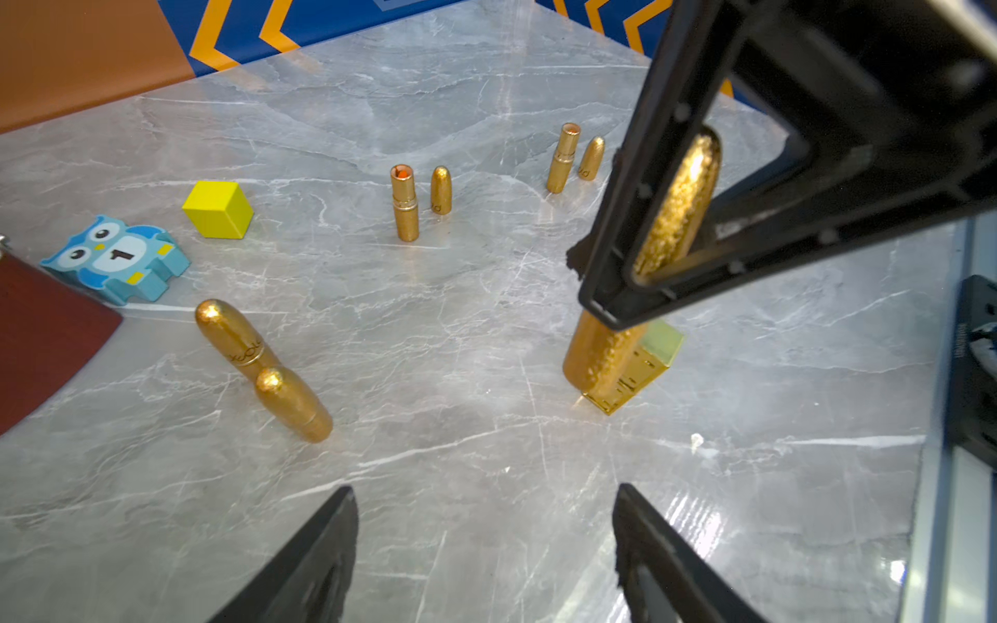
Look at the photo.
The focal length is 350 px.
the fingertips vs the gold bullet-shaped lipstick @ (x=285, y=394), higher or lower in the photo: lower
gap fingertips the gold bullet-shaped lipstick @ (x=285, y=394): 10.9 cm
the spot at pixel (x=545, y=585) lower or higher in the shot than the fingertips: lower
